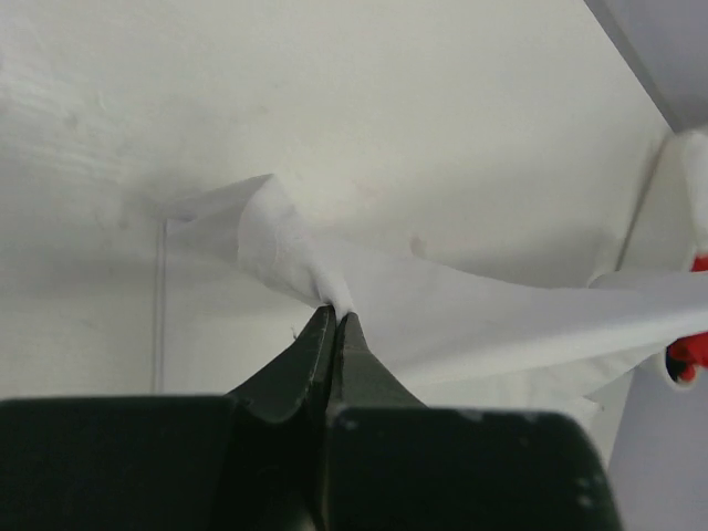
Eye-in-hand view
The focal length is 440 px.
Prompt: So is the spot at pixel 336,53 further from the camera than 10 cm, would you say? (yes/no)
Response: Yes

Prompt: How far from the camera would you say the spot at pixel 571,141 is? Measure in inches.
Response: 17.0 in

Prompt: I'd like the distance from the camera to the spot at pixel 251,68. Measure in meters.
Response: 0.212 m

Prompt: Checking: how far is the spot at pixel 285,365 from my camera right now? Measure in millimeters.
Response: 94 mm

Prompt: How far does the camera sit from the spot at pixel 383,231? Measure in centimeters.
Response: 29.0 cm

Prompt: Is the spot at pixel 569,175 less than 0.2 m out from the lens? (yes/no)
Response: No

